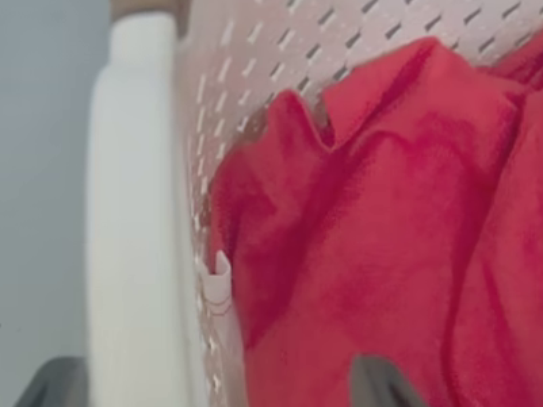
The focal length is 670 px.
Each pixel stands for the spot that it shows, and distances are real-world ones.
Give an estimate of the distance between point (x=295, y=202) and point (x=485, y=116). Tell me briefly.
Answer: Going straight from point (x=295, y=202) to point (x=485, y=116) covers 6cm.
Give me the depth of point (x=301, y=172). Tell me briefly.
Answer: The estimated depth of point (x=301, y=172) from the camera is 19cm.
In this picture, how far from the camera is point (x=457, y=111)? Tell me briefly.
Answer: The distance from the camera to point (x=457, y=111) is 19cm.
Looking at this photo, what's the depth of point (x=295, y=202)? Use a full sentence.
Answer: Relative to the camera, point (x=295, y=202) sits at a depth of 19cm.
